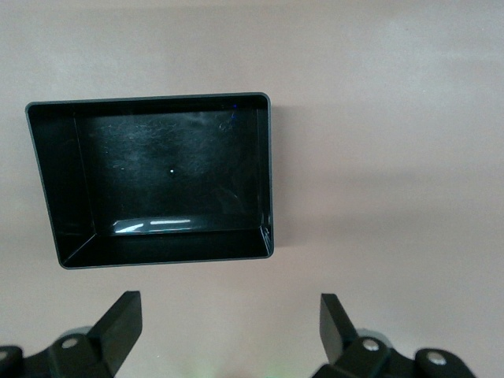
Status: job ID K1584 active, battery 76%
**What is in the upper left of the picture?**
It is an empty black rectangular tray.

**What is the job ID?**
K1584

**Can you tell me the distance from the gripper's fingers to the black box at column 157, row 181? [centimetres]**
Measured from the fingertips, the black box at column 157, row 181 is 40.6 cm away.

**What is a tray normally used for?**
It is normally used for holding or carrying items.

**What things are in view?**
A black tray on a pale surface and two black gripper fingers are in view.

